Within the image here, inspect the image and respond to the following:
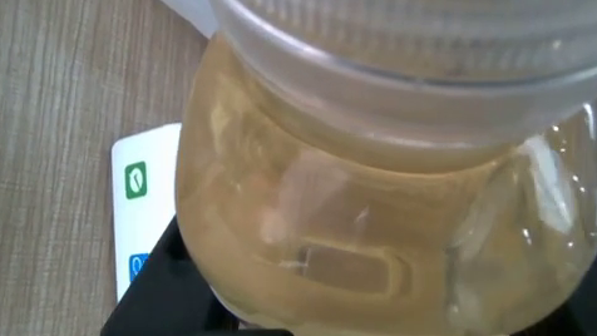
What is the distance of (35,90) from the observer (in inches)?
8.10

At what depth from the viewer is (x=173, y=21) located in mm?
279

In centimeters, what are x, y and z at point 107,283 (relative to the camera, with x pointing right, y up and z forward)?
(-9.6, -5.8, 21.5)

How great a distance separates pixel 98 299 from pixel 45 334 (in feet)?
0.083

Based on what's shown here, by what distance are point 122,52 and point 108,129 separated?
0.050 m

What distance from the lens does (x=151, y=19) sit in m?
0.266

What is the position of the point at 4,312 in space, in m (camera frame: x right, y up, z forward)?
(-0.123, -0.061, 0.181)

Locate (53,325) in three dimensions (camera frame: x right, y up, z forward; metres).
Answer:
(-0.111, -0.071, 0.194)

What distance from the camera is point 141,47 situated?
256mm

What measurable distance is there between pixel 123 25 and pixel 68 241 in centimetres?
12.9

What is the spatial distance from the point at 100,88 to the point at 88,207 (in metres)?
0.066

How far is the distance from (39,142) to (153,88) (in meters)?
0.075

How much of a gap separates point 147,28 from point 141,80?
0.037 meters

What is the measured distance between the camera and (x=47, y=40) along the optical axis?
0.700 feet

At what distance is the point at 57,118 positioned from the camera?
0.693 feet

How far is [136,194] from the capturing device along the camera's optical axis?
20.9 cm

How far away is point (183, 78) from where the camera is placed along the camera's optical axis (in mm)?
279

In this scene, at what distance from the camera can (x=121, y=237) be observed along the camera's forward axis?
0.213 m
